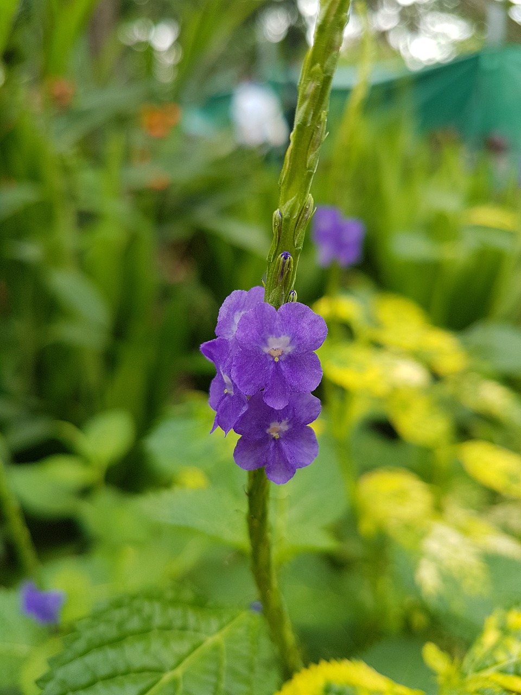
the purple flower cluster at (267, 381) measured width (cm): 1.3
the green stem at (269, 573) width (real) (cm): 0.3
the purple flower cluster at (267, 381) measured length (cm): 2.4
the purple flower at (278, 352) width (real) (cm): 1.2
